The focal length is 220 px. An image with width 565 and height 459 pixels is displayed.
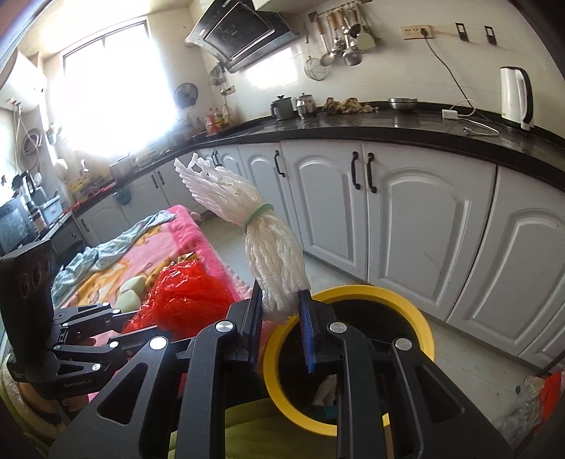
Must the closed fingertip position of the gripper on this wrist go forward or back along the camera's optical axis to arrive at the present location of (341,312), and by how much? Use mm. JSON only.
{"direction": "forward", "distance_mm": 267}

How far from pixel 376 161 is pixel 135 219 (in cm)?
183.1

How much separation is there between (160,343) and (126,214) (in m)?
1.927

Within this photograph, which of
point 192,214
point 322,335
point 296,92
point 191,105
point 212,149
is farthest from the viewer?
point 191,105

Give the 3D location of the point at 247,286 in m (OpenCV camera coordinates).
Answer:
(-0.064, 0.105, 0.409)

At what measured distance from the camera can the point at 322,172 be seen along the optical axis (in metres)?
0.762

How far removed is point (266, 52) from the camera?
46.58 inches

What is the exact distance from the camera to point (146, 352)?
0.195 ft

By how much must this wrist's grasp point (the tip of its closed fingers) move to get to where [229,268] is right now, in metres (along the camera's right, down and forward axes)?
(-0.117, 0.046, 0.344)

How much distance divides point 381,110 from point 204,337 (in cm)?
114.4

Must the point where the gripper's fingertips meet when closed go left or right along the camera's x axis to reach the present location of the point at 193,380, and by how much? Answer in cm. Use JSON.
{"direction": "left", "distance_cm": 2.8}

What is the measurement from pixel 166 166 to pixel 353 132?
165.5 cm

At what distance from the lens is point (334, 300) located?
0.388 m

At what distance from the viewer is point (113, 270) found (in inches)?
21.85

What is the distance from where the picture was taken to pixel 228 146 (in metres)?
1.253

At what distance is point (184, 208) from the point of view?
856 mm

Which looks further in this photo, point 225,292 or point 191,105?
point 191,105

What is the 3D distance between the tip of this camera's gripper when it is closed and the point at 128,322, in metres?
0.153

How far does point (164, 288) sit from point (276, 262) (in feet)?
0.302

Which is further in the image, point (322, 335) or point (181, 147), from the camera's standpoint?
point (181, 147)

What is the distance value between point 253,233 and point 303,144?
27.98 inches

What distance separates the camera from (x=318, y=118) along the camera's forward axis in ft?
3.018

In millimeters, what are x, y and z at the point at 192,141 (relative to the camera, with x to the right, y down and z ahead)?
(-901, -931, 1943)

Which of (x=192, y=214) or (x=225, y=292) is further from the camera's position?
(x=192, y=214)

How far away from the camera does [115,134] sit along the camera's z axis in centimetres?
157.5

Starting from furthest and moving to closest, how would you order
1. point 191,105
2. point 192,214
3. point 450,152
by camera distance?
1. point 191,105
2. point 192,214
3. point 450,152

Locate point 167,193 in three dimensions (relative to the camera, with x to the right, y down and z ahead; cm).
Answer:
(-100.0, -34.2, 171.4)
